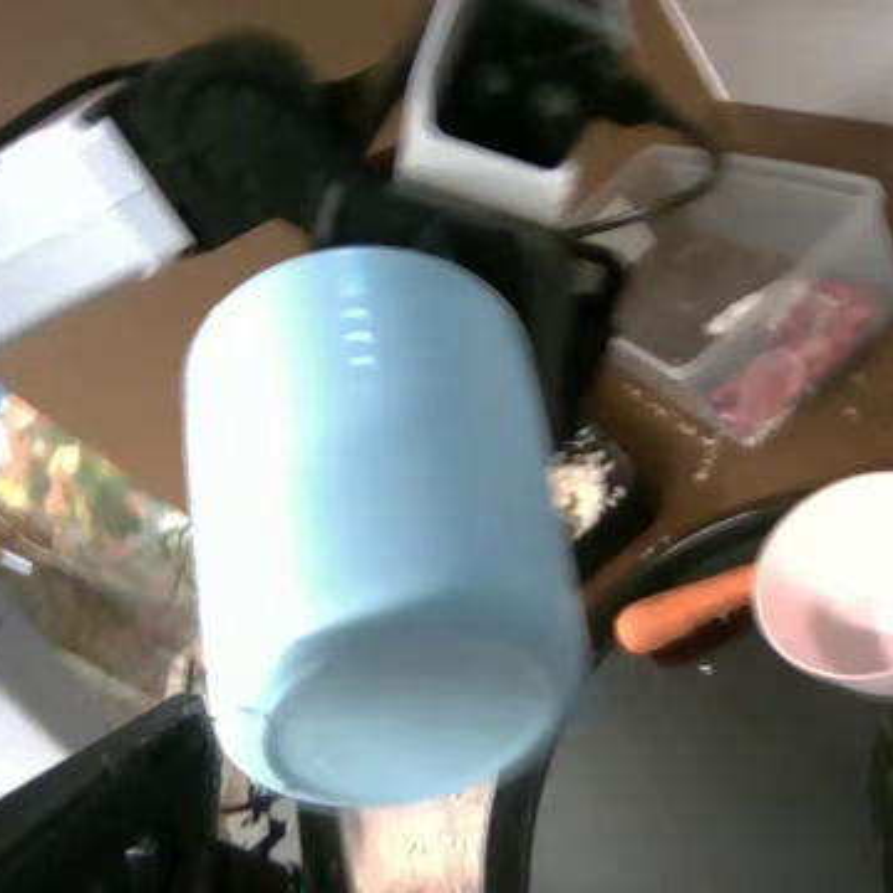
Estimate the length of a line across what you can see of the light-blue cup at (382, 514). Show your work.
True span ≈ 10.8 cm
Edge pixels: (357, 249), (410, 800)
Span in pixels = √((410 − 357)² + (800 − 249)²) = 554 px
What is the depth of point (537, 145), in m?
0.232
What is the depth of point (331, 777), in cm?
14.3
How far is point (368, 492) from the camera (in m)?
0.136
